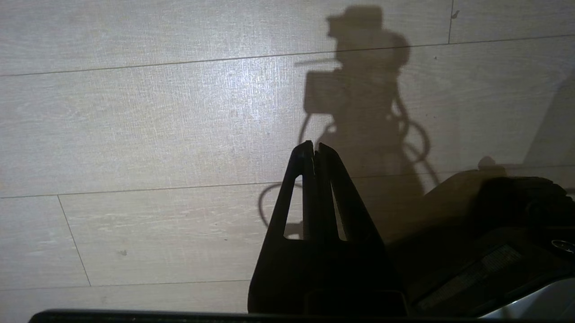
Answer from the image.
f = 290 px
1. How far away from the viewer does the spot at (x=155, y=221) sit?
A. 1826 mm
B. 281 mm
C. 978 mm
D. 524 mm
D. 524 mm
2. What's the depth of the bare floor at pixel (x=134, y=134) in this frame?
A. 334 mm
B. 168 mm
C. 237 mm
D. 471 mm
D. 471 mm
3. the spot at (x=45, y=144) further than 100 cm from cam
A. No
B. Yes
A. No
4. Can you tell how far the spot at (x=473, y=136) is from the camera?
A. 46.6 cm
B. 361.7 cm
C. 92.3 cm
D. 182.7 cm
A. 46.6 cm
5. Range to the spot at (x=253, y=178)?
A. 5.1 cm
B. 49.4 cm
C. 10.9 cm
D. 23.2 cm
B. 49.4 cm
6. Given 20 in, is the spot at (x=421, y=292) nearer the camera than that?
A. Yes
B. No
A. Yes
